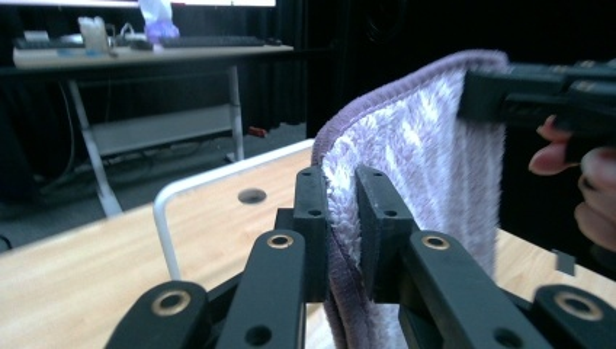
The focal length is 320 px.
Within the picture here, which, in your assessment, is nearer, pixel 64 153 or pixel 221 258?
pixel 221 258

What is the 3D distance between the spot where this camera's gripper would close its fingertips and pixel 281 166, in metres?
0.541

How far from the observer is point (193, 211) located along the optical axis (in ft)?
1.655

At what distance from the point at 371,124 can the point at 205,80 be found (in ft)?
6.982

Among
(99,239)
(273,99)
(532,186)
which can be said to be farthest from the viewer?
(273,99)

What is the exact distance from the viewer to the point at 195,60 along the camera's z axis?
3.608 ft

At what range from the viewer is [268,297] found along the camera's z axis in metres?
0.053

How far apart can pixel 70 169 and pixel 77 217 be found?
36.4 cm

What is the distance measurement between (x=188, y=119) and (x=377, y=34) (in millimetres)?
1077

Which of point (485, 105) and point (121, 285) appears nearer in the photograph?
point (485, 105)

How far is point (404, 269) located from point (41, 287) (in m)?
0.459

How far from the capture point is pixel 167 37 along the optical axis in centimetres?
136.3

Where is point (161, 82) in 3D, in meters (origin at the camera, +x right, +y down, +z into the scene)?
(-0.883, -0.560, 1.891)

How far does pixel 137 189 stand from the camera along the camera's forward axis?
1703 millimetres

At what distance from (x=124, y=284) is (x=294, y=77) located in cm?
237.3

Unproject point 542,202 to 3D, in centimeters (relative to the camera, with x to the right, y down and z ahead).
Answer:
(78.4, 9.3, 104.8)

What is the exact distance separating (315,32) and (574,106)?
1.469 metres

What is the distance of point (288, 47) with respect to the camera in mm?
1435

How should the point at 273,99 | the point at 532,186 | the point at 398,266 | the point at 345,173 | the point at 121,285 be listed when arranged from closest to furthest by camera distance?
the point at 398,266 < the point at 345,173 < the point at 121,285 < the point at 532,186 < the point at 273,99

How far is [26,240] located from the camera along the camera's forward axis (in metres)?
1.327

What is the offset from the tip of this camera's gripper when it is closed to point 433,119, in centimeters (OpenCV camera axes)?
(4.6, -3.2, 2.5)

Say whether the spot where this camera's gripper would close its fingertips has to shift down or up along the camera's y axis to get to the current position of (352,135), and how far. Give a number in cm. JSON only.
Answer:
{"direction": "up", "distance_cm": 2.1}

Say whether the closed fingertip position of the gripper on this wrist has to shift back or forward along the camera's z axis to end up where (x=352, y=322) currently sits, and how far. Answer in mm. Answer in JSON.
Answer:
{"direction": "back", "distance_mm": 34}

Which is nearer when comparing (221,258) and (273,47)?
(221,258)

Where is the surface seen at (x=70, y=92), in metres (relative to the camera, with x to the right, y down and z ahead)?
(-1.018, -0.354, 1.337)

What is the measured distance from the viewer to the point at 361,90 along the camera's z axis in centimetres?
164.1

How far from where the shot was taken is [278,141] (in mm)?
2389
